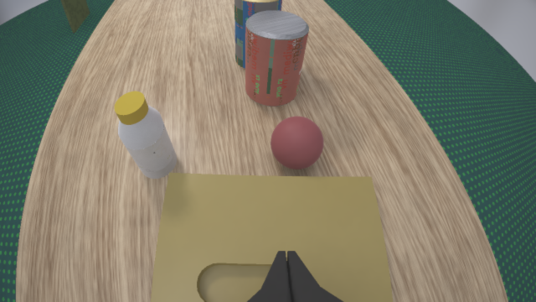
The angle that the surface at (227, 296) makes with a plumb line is 90°.
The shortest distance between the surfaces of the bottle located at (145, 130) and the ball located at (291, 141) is 4.2 inches.
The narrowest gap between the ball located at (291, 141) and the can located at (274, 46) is 2.0 inches.
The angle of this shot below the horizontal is 55°.
